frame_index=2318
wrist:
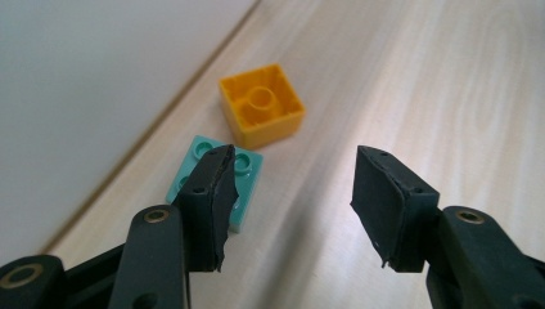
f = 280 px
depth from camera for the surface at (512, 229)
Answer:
about 13.7 cm
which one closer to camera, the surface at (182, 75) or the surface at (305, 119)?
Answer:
the surface at (182, 75)
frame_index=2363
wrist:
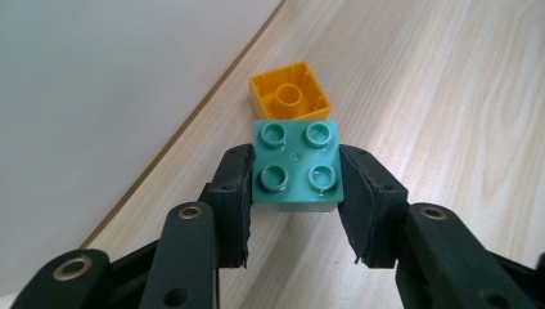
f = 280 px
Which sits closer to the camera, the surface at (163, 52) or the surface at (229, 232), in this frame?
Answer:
the surface at (229, 232)
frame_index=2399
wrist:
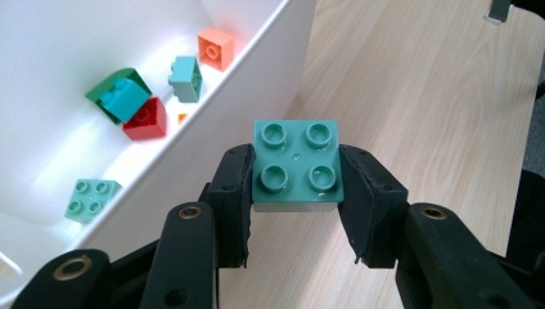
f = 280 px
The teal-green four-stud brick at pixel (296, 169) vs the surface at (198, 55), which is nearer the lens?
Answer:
the teal-green four-stud brick at pixel (296, 169)
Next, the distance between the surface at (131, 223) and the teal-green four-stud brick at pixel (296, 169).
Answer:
about 6.9 cm
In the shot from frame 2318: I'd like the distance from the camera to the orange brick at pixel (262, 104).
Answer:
about 13.6 cm
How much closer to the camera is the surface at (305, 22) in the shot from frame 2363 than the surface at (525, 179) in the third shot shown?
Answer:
15.1 cm
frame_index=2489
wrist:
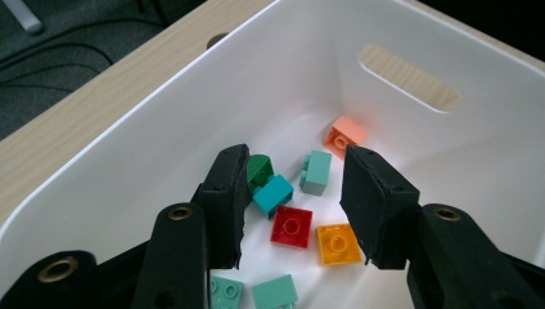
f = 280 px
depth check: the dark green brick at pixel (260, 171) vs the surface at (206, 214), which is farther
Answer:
the dark green brick at pixel (260, 171)
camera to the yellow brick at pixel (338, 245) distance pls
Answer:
about 22.9 cm
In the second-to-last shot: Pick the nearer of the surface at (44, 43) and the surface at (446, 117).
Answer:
the surface at (44, 43)
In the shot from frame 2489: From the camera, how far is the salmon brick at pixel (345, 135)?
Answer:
about 26.6 cm
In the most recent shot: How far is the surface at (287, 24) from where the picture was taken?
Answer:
about 19.9 cm
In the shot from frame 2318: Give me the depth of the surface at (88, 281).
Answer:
about 5.6 cm
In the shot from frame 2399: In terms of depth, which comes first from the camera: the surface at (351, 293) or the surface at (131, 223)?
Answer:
the surface at (131, 223)
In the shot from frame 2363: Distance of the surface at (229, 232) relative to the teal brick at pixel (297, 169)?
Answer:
about 2.8 cm
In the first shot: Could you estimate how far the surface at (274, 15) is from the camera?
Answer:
about 18.8 cm
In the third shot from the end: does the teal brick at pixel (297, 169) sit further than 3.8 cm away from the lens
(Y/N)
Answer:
Y
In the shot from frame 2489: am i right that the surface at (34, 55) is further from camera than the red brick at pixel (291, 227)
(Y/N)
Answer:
Y
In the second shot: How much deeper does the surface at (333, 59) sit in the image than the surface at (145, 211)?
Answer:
about 4.3 cm
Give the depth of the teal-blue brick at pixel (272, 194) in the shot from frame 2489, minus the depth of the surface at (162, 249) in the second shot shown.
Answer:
18.3 cm
